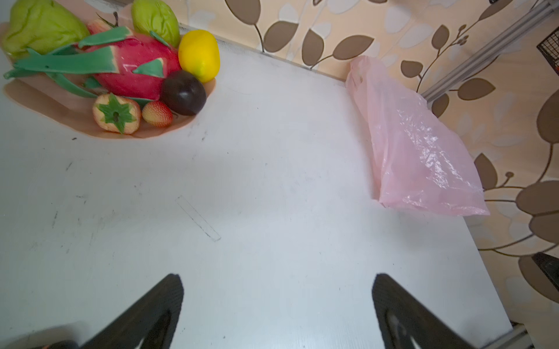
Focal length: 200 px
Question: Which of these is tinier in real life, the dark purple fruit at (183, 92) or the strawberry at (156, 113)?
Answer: strawberry

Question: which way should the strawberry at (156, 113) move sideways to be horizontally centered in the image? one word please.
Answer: right

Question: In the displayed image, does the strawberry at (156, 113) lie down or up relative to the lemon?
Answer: down

